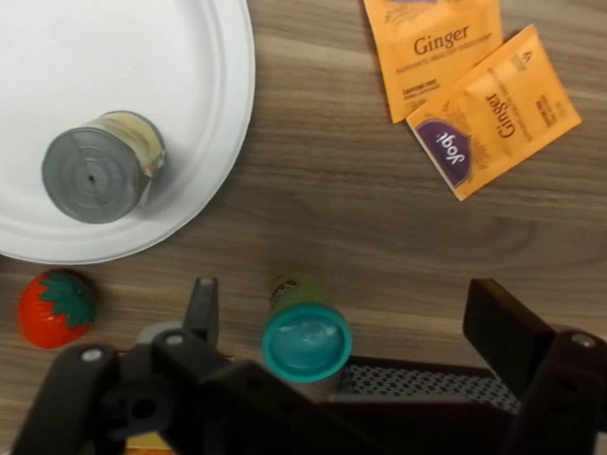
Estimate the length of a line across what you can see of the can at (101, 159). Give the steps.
Physical span ≈ 4.4 cm
Endpoints: (86, 123), (126, 214)
Span in pixels = sqrt((126 - 86)^2 + (214 - 123)^2) = 99 px
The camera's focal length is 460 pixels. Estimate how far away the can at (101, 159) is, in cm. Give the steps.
Depth = focal length * physical span / span in pixels = 460 * 4.4 / 99 = 20.4 cm
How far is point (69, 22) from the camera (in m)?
0.242
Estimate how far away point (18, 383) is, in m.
0.334
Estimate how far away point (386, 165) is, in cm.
27.8
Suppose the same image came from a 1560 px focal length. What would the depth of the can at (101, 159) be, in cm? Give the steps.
Depth = focal length * physical span / span in pixels = 1560 * 4.4 / 99 = 69.3 cm
